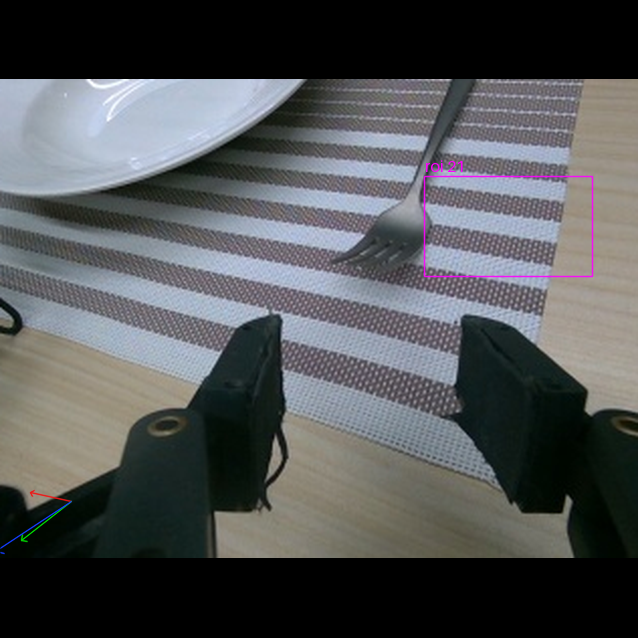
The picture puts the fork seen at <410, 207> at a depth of 18.7 cm.
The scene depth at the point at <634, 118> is 19.1 cm.
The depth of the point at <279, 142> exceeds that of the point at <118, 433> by 7.6 cm.
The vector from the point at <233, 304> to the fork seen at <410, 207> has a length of 8.5 cm.
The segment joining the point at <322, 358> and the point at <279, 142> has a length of 13.4 cm.
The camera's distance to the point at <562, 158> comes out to 18.6 cm.
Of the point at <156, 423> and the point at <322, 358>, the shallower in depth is the point at <156, 423>.
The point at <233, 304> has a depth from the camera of 18.0 cm.
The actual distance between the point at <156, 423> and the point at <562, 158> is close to 19.6 cm.
